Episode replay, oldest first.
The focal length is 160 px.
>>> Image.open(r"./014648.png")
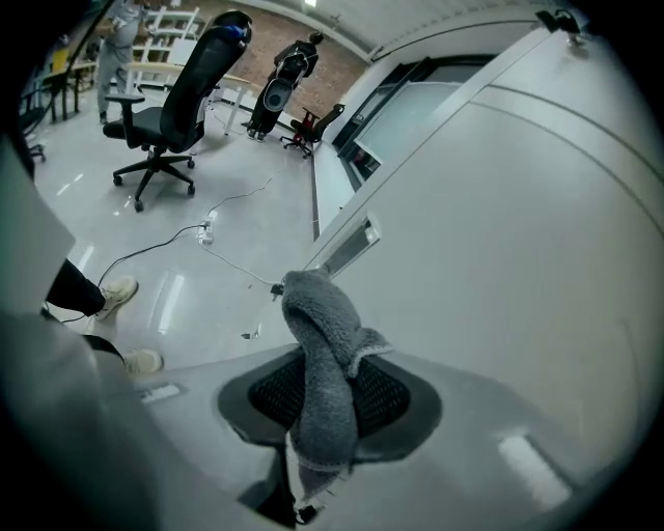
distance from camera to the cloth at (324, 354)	8.3 centimetres.
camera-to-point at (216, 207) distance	89.9 centimetres.
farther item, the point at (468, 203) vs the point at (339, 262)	The point at (339, 262).
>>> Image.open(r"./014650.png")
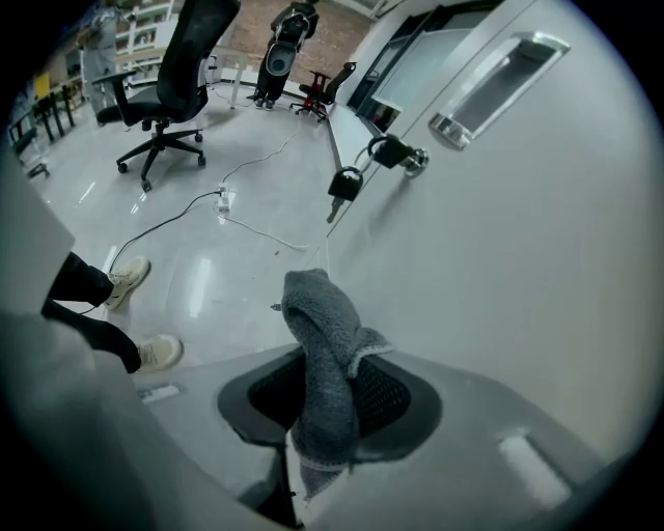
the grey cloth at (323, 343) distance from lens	8.7 centimetres.
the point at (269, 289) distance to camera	62.3 centimetres.
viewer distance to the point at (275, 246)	72.5 centimetres.
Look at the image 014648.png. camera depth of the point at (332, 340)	8.3 centimetres.
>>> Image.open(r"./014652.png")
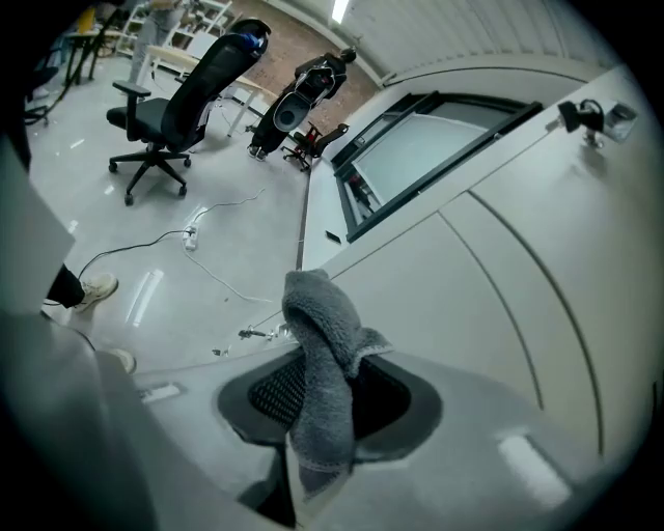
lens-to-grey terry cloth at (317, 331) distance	8.8 centimetres.
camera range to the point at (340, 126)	220.1 centimetres.
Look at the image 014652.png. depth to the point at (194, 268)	69.2 centimetres.
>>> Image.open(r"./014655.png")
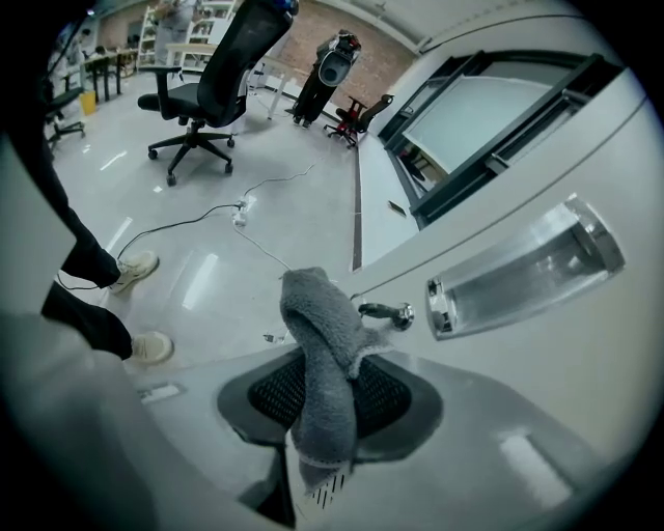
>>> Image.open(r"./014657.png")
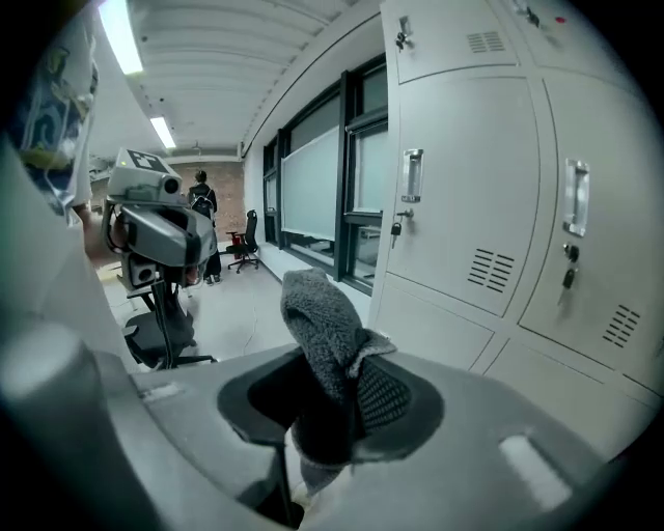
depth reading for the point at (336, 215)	143.2 centimetres.
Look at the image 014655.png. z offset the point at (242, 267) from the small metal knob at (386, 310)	56.9 centimetres.
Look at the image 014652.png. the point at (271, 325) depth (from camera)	24.0 centimetres.
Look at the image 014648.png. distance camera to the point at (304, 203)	153.2 centimetres.
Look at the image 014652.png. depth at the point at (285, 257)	123.0 centimetres.
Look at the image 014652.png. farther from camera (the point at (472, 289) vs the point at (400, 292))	The point at (400, 292).
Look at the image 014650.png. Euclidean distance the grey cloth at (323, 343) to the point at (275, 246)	70.6 centimetres.
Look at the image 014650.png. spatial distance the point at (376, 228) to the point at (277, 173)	113.0 centimetres.
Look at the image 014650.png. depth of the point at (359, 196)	14.5 centimetres.
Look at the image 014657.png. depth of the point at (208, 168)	276.2 centimetres.
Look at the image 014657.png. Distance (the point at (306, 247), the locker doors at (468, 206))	254.3 centimetres.
